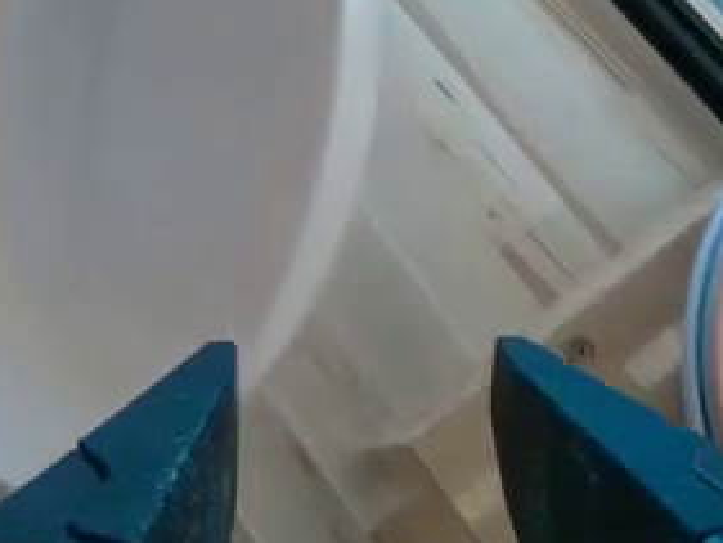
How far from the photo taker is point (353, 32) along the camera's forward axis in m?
0.15

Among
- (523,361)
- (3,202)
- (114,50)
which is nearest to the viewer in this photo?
(523,361)

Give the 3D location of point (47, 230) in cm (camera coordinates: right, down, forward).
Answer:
(-7.8, -1.0, 20.0)

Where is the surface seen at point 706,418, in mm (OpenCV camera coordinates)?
(88, 37, 223)

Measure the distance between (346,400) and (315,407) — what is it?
0.050ft

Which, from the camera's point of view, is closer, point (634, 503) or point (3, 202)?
point (634, 503)

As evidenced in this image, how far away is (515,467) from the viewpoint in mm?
97

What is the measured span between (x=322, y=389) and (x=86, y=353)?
0.22 meters

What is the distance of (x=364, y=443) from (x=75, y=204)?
0.24m

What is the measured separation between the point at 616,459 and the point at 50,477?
0.158 ft

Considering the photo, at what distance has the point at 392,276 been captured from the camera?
422 mm

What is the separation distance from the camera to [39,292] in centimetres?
20.2

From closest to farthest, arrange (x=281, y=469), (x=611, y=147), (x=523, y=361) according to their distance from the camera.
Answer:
(x=523, y=361)
(x=281, y=469)
(x=611, y=147)

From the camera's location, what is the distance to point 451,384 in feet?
1.35

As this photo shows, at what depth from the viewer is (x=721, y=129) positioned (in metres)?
0.45

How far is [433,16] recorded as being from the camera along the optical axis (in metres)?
0.46

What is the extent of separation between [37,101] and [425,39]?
0.29 m

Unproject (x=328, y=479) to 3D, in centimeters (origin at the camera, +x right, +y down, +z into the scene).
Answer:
(-1.7, 9.8, 39.8)

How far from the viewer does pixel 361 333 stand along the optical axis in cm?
41.4

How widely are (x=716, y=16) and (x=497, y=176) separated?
154 millimetres

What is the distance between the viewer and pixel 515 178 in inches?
17.26

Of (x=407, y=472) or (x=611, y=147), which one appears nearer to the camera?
(x=407, y=472)

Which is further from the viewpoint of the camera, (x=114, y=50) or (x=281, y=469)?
(x=281, y=469)
